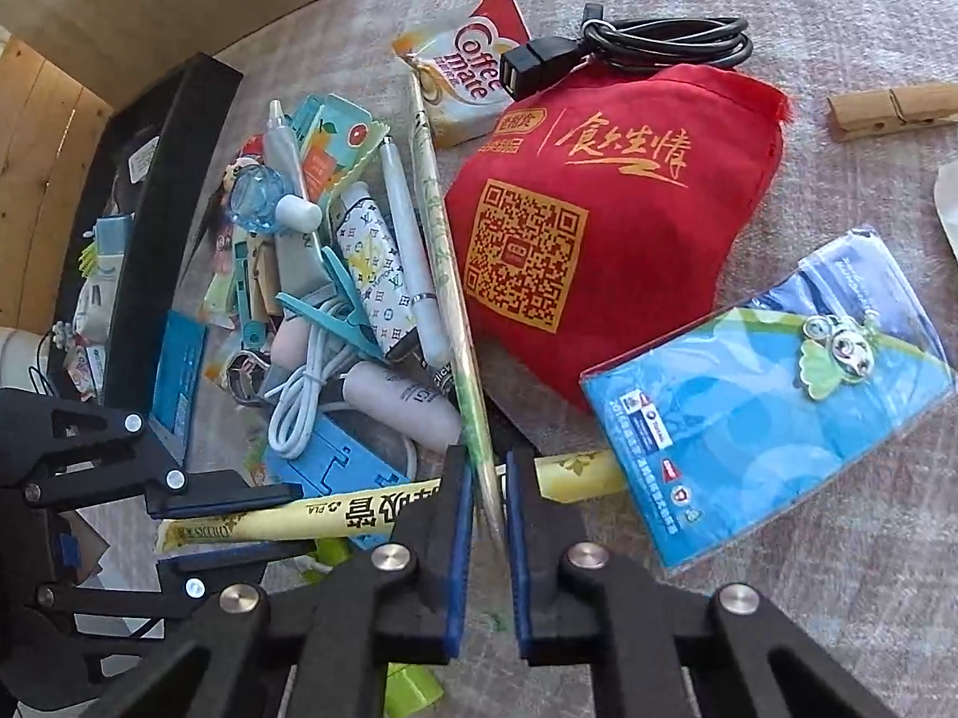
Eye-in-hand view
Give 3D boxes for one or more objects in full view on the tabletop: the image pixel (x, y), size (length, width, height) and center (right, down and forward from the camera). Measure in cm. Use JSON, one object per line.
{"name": "red fabric bag", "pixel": [599, 218], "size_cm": [10.5, 8.5, 4.5], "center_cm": [3.8, -4.5, 14.4]}

